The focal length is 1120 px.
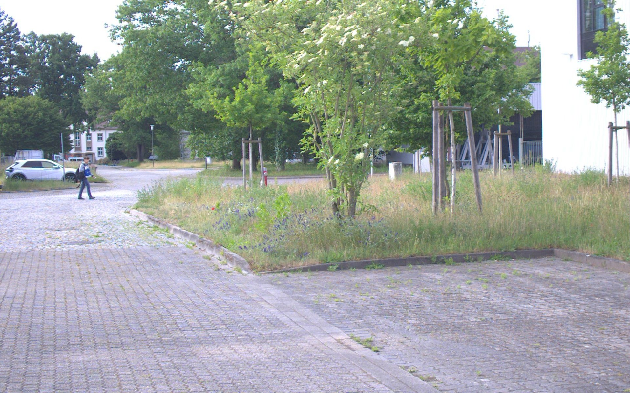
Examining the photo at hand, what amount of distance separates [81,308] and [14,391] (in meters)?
4.03

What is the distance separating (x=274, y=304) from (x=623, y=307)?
368cm

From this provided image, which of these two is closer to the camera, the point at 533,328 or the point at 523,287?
the point at 533,328

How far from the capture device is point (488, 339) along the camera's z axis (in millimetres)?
9756

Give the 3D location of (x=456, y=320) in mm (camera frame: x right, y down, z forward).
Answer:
(1383, 1228, 10849)

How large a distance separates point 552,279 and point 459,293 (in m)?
1.52

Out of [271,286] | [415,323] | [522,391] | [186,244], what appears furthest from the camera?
[186,244]

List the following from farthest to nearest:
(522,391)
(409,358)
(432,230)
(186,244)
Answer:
(186,244), (432,230), (409,358), (522,391)

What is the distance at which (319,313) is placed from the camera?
11.6m

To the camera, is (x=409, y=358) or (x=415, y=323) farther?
(x=415, y=323)

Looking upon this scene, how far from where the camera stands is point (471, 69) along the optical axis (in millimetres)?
20318

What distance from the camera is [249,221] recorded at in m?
19.1

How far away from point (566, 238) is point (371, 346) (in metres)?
6.75

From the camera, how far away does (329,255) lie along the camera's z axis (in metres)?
15.1

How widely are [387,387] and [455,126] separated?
33.6ft

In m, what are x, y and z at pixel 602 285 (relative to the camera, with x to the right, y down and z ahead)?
(3.29, 1.05, 12.78)

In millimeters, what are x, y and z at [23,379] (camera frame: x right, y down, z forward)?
(-2182, 1401, 8478)

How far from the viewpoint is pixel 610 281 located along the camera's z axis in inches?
516

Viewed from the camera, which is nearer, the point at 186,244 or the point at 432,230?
the point at 432,230

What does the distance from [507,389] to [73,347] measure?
13.1 ft

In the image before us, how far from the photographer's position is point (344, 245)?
51.0 ft

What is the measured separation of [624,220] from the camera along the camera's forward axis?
15.5 metres

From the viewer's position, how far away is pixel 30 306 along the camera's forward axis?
1225 centimetres
